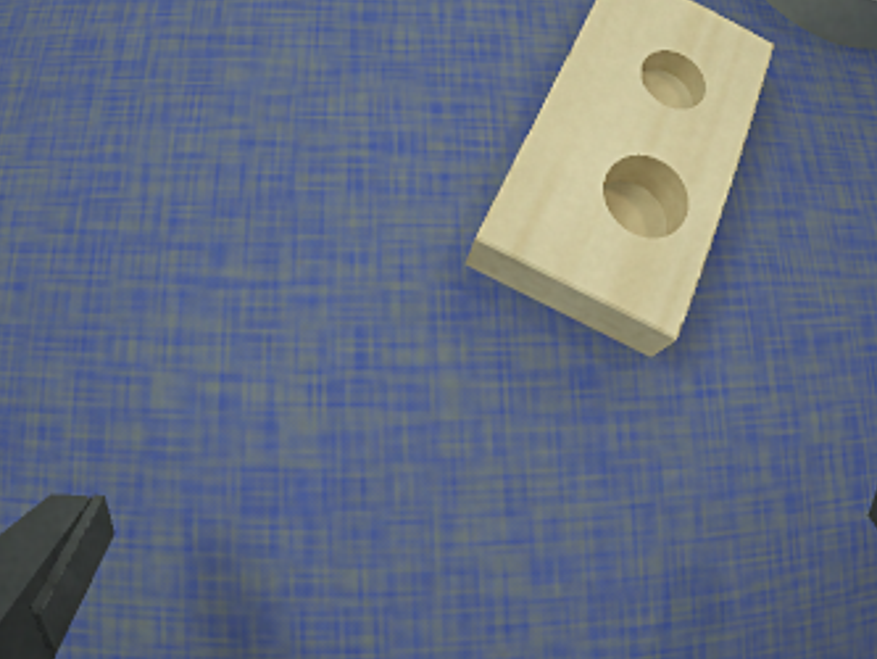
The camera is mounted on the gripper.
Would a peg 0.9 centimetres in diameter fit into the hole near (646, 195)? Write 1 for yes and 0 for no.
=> 1
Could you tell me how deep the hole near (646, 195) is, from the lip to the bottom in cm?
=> 1.1 centimetres
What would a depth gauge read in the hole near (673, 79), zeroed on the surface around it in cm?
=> 0.7 centimetres
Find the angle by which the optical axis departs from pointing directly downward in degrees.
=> 17°
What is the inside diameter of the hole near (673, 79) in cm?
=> 1.4 centimetres
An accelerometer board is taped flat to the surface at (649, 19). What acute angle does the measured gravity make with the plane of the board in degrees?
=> 90°
